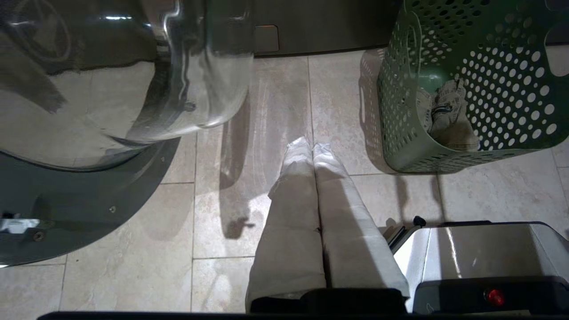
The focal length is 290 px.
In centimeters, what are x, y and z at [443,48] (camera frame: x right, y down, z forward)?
(43.5, -31.4, 77.7)

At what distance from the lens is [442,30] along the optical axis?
720mm

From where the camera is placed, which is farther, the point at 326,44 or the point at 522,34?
the point at 326,44

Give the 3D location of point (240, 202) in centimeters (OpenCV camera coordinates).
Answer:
(-11.8, 10.6, 78.0)

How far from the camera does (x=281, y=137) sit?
0.824 meters

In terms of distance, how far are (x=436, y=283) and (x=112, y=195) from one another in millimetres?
515

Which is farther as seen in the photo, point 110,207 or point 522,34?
point 522,34

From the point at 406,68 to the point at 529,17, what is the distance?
0.935 feet

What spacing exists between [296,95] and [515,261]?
2.080 feet

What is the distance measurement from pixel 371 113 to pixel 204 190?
1.718 ft

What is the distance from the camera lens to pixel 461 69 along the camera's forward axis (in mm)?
785

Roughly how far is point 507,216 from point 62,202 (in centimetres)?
94.8

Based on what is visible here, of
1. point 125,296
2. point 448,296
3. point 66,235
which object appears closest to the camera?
point 66,235

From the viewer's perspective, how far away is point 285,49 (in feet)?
2.795

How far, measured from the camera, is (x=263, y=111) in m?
0.843

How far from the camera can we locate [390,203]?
77.5 centimetres

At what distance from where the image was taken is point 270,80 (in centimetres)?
86.7

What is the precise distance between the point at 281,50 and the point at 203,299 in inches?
28.16

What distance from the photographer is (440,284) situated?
49.4 centimetres

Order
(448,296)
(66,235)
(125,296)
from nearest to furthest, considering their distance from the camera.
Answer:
(66,235) → (448,296) → (125,296)

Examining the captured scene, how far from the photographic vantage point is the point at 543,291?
0.488m

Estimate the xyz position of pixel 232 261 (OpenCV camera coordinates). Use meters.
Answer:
(-0.133, 0.252, 0.742)

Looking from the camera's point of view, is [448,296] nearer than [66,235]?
No
